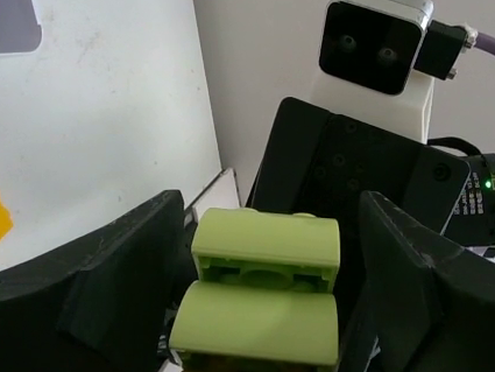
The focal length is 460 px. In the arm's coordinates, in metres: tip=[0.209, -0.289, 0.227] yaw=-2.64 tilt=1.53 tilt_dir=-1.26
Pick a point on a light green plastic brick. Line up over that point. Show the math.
Light green plastic brick: pixel (249, 323)
Where the gripper would land: left of the image
Gap right in the image ≈ -0.040 m (as if seen from straight overhead; perspective puts the point's pixel right of the landing spot)
Gap up in the image ≈ -0.043 m
Image right, in the arm's axes = (cos(yaw), sin(yaw)) = (cos(-2.64), sin(-2.64)) = (-0.877, -0.481)
Image up, in the arm's axes = (-sin(yaw), cos(yaw)) = (0.481, -0.877)
Move = gap right × image right + gap up × image up = -0.040 × (-0.877, -0.481) + (-0.043) × (0.481, -0.877) = (0.014, 0.057) m
Target = tip + move = (0.209, -0.289) + (0.014, 0.057) = (0.223, -0.232) m
Distance to move = √(0.014² + 0.057²) = 0.059 m
Lined up already (within 0.02 m)? 0.059 ≥ 0.02, so no
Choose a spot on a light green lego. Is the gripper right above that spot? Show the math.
Light green lego: pixel (247, 247)
Where the gripper would land: left of the image
Gap right in the image ≈ -0.040 m (as if seen from straight overhead; perspective puts the point's pixel right of the landing spot)
Gap up in the image ≈ -0.028 m
Image right, in the arm's axes = (cos(yaw), sin(yaw)) = (cos(-2.64), sin(-2.64)) = (-0.877, -0.481)
Image up, in the arm's axes = (-sin(yaw), cos(yaw)) = (0.481, -0.877)
Move = gap right × image right + gap up × image up = -0.040 × (-0.877, -0.481) + (-0.028) × (0.481, -0.877) = (0.022, 0.044) m
Target = tip + move = (0.209, -0.289) + (0.022, 0.044) = (0.231, -0.245) m
Distance to move = √(0.022² + 0.044²) = 0.049 m
Lined up (within 0.02 m)? 0.049 ≥ 0.02, so no
